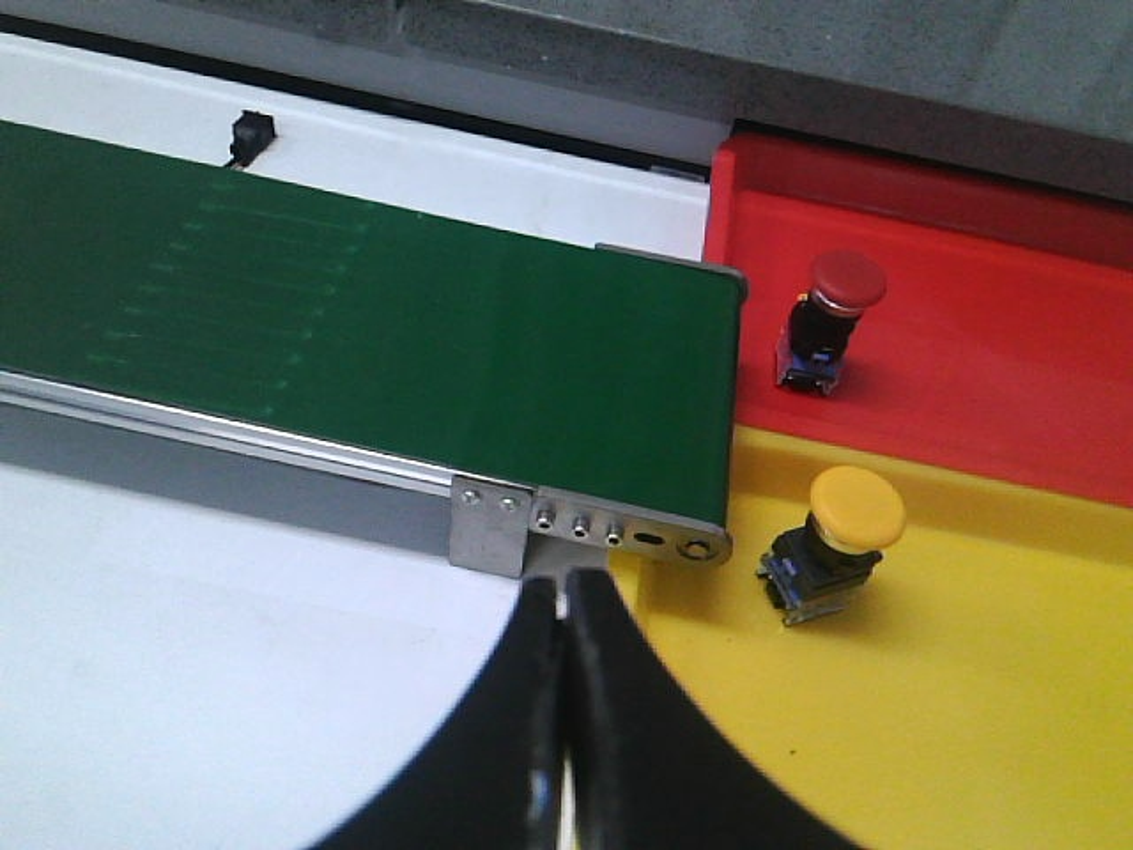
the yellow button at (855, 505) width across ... 3.6 cm
